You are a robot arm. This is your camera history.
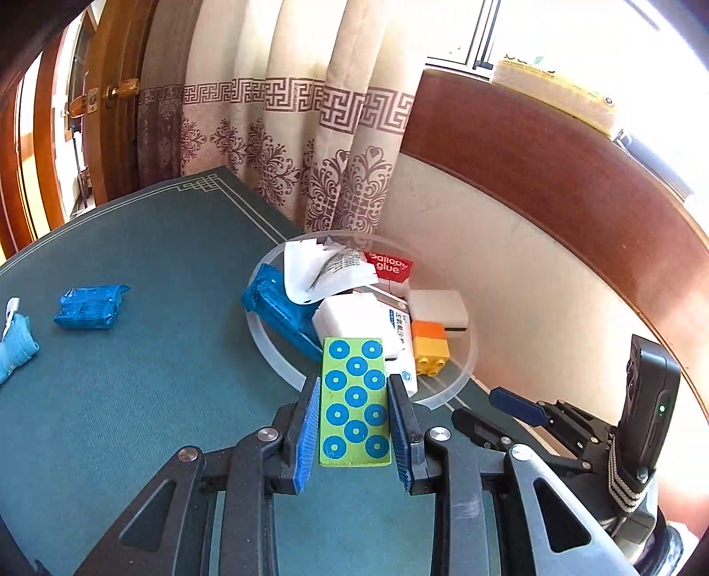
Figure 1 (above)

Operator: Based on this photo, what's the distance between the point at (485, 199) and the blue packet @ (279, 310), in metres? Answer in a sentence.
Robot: Measured in 3D, the distance from the point at (485, 199) to the blue packet @ (279, 310) is 0.227 meters.
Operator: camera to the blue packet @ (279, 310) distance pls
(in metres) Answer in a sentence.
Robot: Looking through the camera, the blue packet @ (279, 310) is about 0.198 meters away.
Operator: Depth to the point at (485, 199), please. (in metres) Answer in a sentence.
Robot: In camera coordinates, the point at (485, 199) has a depth of 0.244 meters.
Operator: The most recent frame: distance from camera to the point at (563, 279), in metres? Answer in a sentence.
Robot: Measured from the camera, the point at (563, 279) is 0.213 meters away.
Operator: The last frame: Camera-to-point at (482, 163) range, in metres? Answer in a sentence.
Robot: The z-distance from the camera to the point at (482, 163) is 0.220 meters.
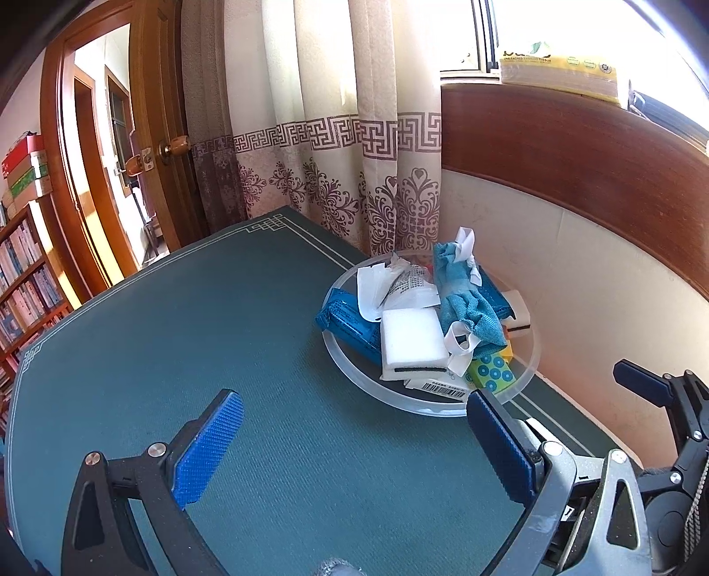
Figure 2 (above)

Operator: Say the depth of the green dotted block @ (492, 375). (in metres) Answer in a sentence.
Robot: From where the picture was taken, the green dotted block @ (492, 375) is about 0.195 meters away.
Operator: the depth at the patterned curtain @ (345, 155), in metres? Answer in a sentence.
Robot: Measured from the camera, the patterned curtain @ (345, 155) is 0.346 meters away.
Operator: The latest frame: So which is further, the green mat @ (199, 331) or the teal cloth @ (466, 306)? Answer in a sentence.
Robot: Measured from the camera, the farther of the green mat @ (199, 331) and the teal cloth @ (466, 306) is the green mat.
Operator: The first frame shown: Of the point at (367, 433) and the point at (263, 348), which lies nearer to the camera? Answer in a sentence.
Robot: Of the two, the point at (367, 433) and the point at (263, 348), the one nearest the camera is the point at (367, 433).
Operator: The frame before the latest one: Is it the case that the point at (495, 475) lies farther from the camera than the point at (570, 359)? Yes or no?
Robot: No.
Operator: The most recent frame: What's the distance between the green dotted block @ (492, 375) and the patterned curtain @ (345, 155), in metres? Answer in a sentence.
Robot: Measured point to point, the green dotted block @ (492, 375) and the patterned curtain @ (345, 155) are 0.337 meters apart.
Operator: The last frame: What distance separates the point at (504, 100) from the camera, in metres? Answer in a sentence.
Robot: The camera sees the point at (504, 100) at a depth of 0.181 meters.
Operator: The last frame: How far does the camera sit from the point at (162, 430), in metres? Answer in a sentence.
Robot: The distance from the camera to the point at (162, 430) is 0.201 meters.
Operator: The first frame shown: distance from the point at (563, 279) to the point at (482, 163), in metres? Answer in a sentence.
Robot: distance from the point at (563, 279) to the point at (482, 163) is roughly 0.141 meters
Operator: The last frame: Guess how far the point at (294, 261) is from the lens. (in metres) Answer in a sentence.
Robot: Relative to the camera, the point at (294, 261) sits at a depth of 0.403 meters.
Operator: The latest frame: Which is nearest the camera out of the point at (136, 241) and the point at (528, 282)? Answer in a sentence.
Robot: Between the point at (528, 282) and the point at (136, 241), the nearer to the camera turns out to be the point at (528, 282).
